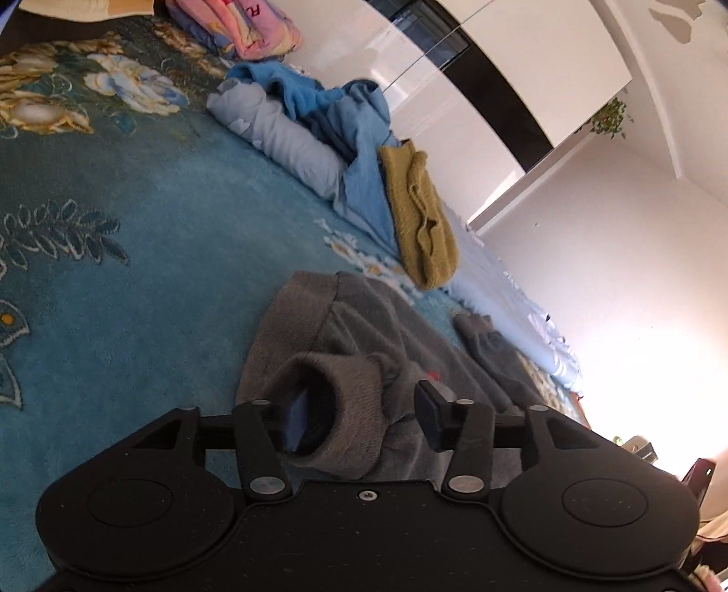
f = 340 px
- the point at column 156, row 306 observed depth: 7.2 inches.
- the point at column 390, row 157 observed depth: 21.0 inches.
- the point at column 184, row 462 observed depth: 2.4 inches.
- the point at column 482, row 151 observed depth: 73.1 inches.
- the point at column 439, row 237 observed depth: 23.9 inches.
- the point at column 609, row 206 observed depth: 98.6 inches.
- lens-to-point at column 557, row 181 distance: 124.7 inches.
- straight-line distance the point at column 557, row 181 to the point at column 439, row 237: 135.5 inches.
